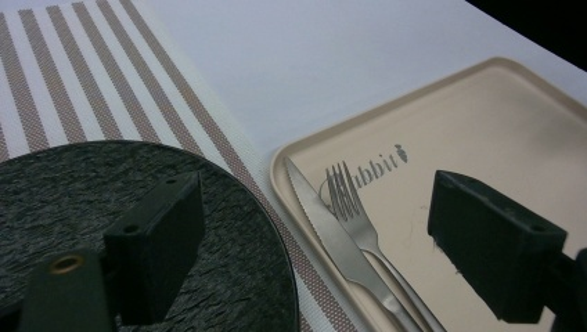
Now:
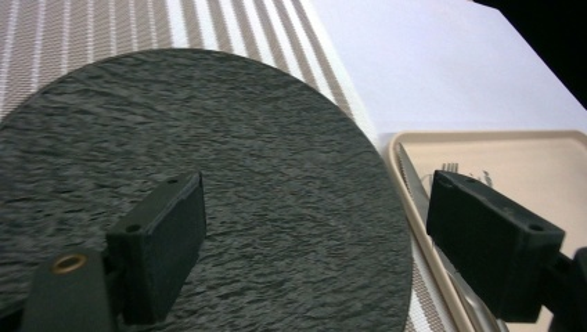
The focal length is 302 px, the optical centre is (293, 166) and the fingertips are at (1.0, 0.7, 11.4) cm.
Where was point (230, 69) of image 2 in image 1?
[63, 163]
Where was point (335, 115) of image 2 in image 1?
[194, 164]
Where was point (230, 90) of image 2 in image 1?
[69, 185]
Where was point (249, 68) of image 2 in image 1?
[87, 151]
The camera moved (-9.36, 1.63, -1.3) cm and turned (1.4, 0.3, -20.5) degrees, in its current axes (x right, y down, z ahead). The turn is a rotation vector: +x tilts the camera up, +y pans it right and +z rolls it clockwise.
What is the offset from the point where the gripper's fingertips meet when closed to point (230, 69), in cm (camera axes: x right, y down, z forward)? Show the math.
Same point in image 1: (63, 163)
Lens distortion: small
With the camera's turn undone = (63, 163) rotated by (-1.4, -0.3, 20.5) degrees = (76, 90)
Parallax in x = 76 - 230 = -154 px
Pixels from centre = 76 - 293 = -217 px
Depth = (focal length * move right - pixels from centre * move ahead) / parallax = (302 * (-9.36) - (-217) * (-1.3)) / (-154) = (-2826.72 - 282.1) / (-154) = -3108.82 / (-154) = 20.2 cm
Right of the camera = (x - centre x) * depth / focal length = (230 - 293) * 20.2 / 302 = -4.2 cm
Down from the camera = (y - centre y) * depth / focal length = (69 - 166) * 20.2 / 302 = -6.5 cm
Offset = (right, down, depth) - fingertips = (-4.2, -6.5, 20.2) - (1.0, 0.7, 11.4) = (-5.2, -7.2, 8.8) cm
If I closed now, would that point be between the fingertips? no
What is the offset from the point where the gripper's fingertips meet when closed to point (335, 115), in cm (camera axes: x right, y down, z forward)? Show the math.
Same point in image 1: (194, 164)
Lens distortion: small
With the camera's turn undone = (194, 164) rotated by (-1.4, -0.3, 20.5) degrees = (198, 136)
Parallax in x = 198 - 335 = -137 px
Pixels from centre = 198 - 293 = -95 px
Depth = (focal length * move right - pixels from centre * move ahead) / parallax = (302 * (-9.36) - (-95) * (-1.3)) / (-137) = (-2826.72 - 123.5) / (-137) = -2950.22 / (-137) = 21.5 cm
Right of the camera = (x - centre x) * depth / focal length = (335 - 293) * 21.5 / 302 = 3.0 cm
Down from the camera = (y - centre y) * depth / focal length = (115 - 166) * 21.5 / 302 = -3.6 cm
Offset = (right, down, depth) - fingertips = (3.0, -3.6, 21.5) - (1.0, 0.7, 11.4) = (2.0, -4.3, 10.1) cm
If I closed now, would that point be between the fingertips? no
